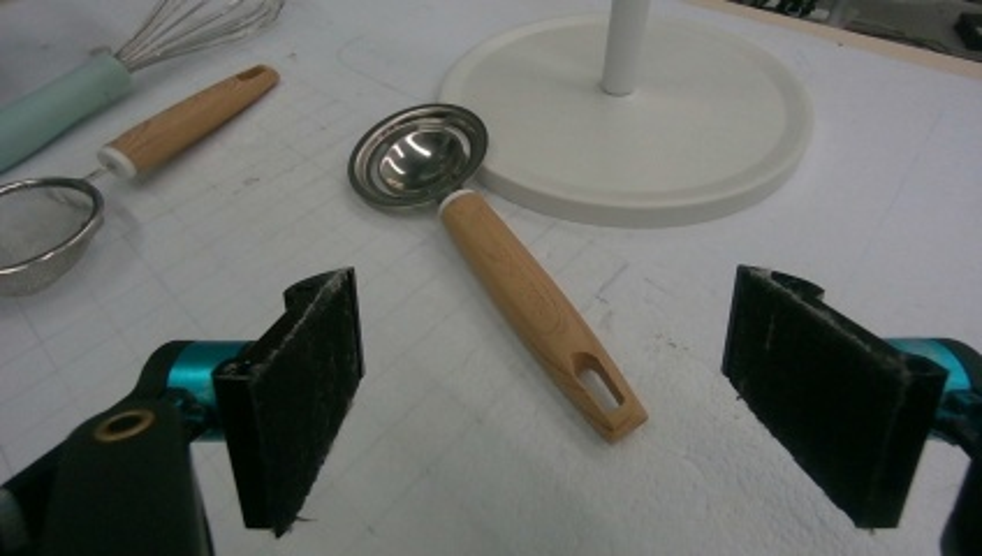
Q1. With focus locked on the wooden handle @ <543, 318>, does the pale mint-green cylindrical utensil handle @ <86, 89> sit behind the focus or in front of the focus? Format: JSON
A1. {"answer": "behind the focus"}

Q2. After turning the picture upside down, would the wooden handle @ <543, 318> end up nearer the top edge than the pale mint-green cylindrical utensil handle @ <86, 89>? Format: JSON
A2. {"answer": "yes"}

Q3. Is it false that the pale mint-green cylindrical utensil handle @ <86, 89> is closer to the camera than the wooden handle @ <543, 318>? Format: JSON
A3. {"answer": "yes"}

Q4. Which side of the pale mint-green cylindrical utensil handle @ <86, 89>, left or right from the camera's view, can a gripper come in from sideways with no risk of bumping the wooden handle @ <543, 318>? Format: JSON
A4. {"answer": "left"}

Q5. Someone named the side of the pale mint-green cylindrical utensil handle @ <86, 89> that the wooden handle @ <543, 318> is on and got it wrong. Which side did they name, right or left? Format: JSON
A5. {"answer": "left"}

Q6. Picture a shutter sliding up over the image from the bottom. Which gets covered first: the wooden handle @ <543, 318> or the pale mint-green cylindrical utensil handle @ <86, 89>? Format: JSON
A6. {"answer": "the wooden handle"}

